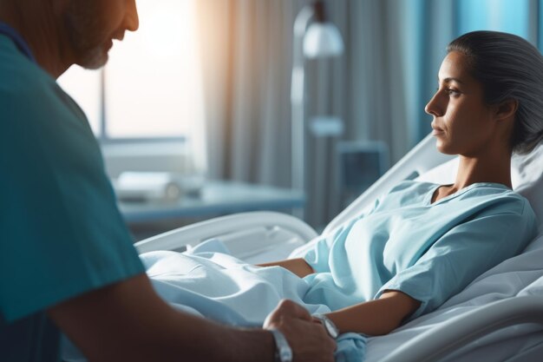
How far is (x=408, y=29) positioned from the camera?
17.5 ft

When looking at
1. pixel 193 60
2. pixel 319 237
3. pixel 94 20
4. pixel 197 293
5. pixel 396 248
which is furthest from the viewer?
pixel 193 60

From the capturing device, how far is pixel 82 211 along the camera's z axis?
0.89 metres

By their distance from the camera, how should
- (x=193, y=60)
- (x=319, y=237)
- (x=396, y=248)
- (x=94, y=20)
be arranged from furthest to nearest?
1. (x=193, y=60)
2. (x=319, y=237)
3. (x=396, y=248)
4. (x=94, y=20)

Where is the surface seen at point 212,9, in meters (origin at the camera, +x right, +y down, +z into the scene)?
(-0.40, -1.17, 4.98)

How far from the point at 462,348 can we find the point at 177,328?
559 millimetres

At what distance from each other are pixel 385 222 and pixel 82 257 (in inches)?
36.3

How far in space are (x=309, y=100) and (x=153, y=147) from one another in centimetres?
120

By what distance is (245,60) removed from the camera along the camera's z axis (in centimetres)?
511

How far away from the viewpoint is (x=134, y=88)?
4.95 metres

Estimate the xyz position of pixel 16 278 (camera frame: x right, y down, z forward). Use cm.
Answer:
(-31, 12, 87)

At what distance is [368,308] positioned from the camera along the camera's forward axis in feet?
4.49

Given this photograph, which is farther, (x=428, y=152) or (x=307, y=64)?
(x=307, y=64)

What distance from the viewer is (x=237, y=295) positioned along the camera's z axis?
131 cm

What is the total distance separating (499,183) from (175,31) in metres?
3.69

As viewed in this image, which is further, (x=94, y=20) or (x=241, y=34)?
(x=241, y=34)

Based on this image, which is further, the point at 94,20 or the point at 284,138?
the point at 284,138

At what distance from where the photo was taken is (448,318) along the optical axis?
134 centimetres

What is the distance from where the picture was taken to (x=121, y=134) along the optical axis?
197 inches

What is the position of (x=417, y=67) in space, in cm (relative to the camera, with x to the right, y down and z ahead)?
(107, -83, 532)

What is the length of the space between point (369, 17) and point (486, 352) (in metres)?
4.41

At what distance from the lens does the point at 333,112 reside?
5.45 m

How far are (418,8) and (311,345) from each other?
14.6 feet
